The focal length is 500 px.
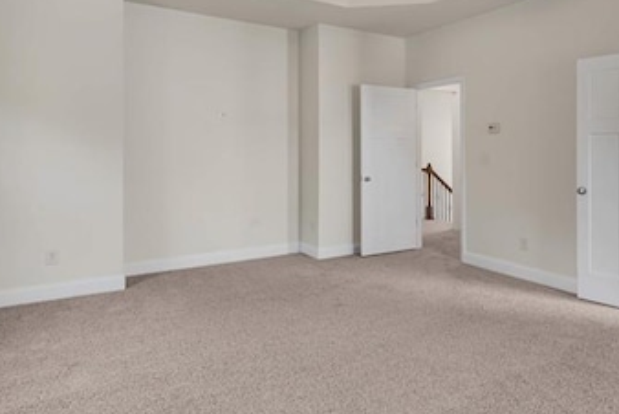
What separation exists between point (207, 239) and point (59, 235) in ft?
5.06

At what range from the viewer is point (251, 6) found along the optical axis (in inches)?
197

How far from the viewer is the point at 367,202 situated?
598cm

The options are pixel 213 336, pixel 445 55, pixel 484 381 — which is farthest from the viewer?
pixel 445 55

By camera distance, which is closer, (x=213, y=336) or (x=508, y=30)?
(x=213, y=336)

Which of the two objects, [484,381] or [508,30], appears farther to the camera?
[508,30]

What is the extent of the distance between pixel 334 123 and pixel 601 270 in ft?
10.6

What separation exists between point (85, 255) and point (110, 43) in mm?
1923

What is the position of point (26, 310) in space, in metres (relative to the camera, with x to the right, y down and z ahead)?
(-2.22, 0.79, 4.43)

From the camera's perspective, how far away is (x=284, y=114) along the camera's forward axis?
242 inches

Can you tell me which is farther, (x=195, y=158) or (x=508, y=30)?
(x=195, y=158)

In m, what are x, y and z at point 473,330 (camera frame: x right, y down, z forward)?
(1.18, 0.86, 3.56)

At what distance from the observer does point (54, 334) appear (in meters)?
3.87

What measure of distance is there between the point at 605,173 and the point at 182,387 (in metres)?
3.51

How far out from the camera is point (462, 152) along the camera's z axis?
5.61 m

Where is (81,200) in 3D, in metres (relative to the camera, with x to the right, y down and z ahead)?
(-1.98, -0.09, 4.72)

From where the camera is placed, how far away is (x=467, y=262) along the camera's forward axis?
5.52 meters

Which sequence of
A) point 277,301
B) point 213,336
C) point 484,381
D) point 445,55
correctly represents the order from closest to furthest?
1. point 484,381
2. point 213,336
3. point 277,301
4. point 445,55

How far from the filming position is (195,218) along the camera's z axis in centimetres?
572

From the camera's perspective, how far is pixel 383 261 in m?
5.79

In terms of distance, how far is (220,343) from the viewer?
3.58 m

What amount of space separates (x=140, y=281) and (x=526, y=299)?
3618 millimetres

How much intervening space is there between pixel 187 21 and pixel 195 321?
10.6 feet
